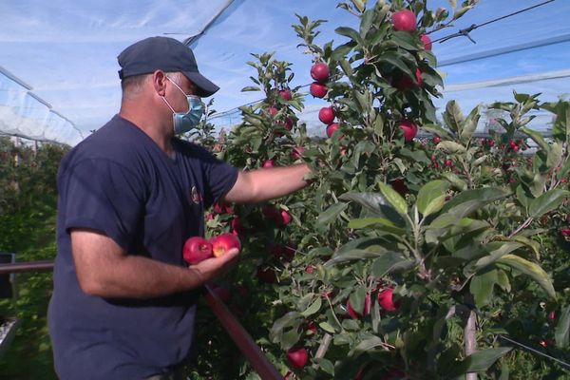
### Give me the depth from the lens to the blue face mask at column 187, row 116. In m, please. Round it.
2.30 m

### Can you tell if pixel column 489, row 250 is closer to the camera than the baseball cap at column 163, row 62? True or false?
true

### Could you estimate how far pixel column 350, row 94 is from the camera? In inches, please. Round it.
89 in

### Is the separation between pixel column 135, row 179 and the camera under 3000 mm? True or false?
true

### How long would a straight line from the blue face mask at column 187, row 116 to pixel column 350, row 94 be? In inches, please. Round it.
17 in

